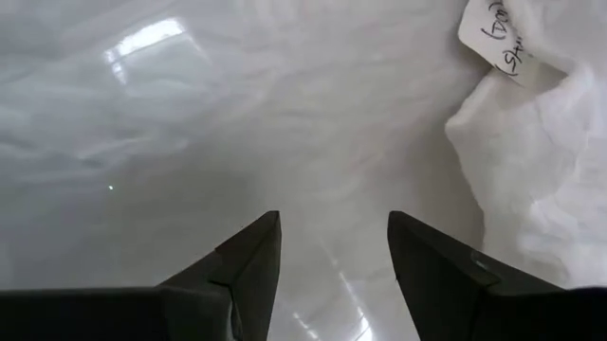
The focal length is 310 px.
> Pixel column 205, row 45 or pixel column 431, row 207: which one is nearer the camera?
pixel column 205, row 45
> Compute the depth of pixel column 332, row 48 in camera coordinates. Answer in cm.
about 13 cm
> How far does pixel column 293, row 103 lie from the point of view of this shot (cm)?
about 12 cm
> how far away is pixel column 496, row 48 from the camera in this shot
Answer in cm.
about 15 cm
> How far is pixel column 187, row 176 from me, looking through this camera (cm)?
about 11 cm
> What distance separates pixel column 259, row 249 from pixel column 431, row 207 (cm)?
about 12 cm
